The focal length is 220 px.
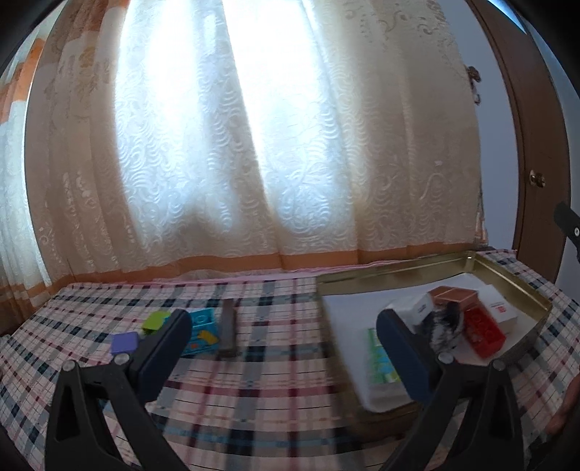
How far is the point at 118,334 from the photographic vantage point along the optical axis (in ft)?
0.715

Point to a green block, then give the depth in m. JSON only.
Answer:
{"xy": [156, 320], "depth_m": 0.240}

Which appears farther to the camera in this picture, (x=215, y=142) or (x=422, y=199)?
(x=422, y=199)

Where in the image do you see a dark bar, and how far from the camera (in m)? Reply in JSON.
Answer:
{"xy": [228, 332], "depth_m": 0.231}

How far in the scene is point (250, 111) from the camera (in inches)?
12.02

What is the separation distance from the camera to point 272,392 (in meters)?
0.173

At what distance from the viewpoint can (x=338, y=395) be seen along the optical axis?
161 millimetres

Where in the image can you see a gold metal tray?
(508, 270)

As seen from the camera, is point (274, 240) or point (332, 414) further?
point (274, 240)

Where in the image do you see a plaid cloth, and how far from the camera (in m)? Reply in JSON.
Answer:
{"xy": [275, 380], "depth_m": 0.188}

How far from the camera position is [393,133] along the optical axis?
0.306m

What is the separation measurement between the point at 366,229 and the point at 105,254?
0.571 metres

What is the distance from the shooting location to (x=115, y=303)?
0.332 m

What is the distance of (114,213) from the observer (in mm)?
348

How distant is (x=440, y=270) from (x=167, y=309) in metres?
0.444

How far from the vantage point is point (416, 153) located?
316mm

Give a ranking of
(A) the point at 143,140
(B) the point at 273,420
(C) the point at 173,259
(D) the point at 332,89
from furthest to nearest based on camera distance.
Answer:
(C) the point at 173,259, (A) the point at 143,140, (D) the point at 332,89, (B) the point at 273,420

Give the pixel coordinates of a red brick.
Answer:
(484, 332)

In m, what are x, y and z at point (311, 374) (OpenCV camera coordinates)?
(0.028, 0.123, 0.190)

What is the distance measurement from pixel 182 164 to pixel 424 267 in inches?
17.79

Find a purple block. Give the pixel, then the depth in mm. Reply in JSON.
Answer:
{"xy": [125, 342], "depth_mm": 207}

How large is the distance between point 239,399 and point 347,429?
0.099 meters

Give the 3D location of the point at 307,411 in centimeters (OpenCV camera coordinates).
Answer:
(2.0, 13.8, 15.0)
